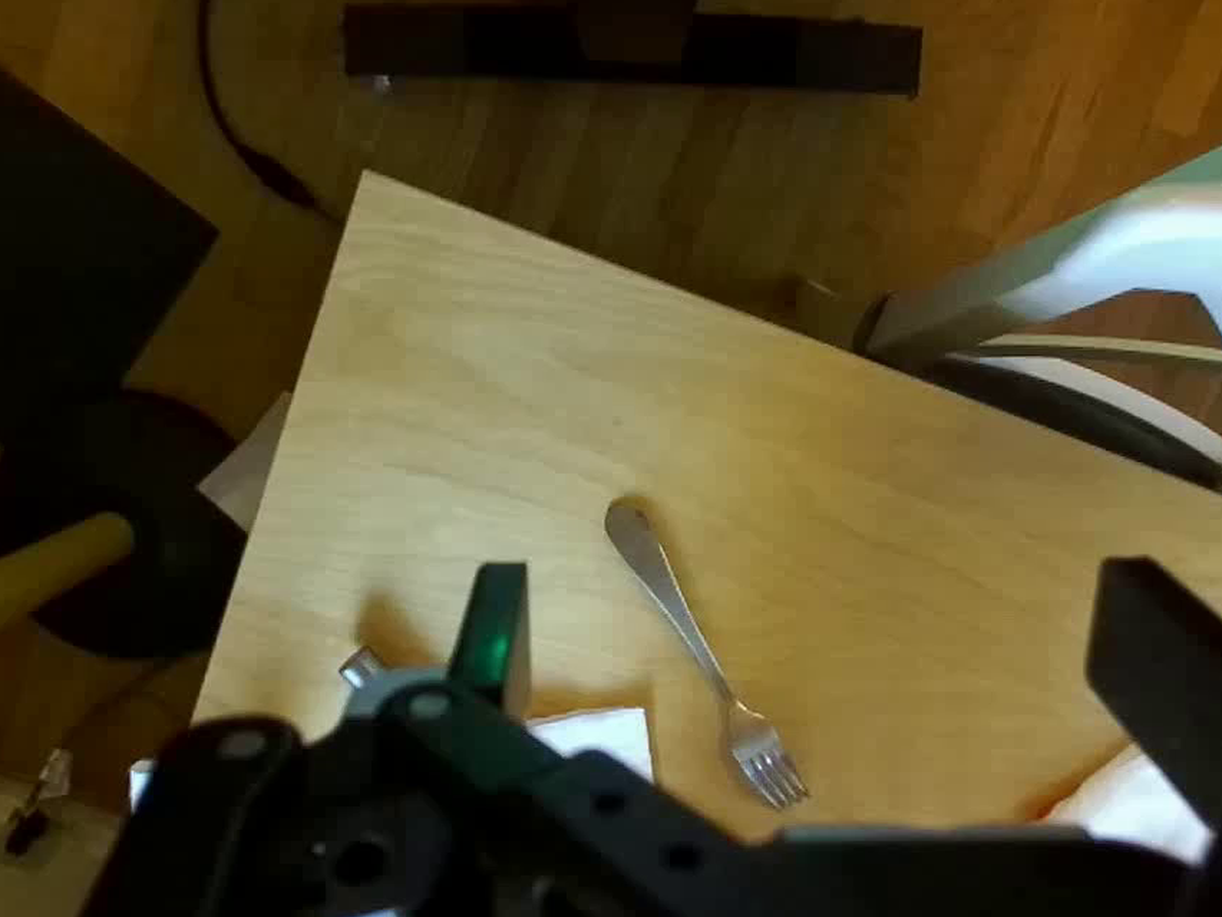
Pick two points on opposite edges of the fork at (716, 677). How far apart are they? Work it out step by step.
Real size ≈ 20.6 cm
Opposite edges: (618, 500), (788, 806)
Apparent size = √((788 - 618)² + (806 - 500)²) = 350 px
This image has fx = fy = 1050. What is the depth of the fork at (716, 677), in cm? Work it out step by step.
Distance from the camera = focal length · real size / apparent size = 1050 · 20.6 / 350 = 61.8 cm
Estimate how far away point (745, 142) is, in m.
1.194
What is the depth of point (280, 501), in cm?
57.8
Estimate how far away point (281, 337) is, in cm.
126.1
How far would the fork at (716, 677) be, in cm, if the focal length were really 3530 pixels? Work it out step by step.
Distance from the camera = focal length · real size / apparent size = 3530 · 20.6 / 350 = 207.8 cm
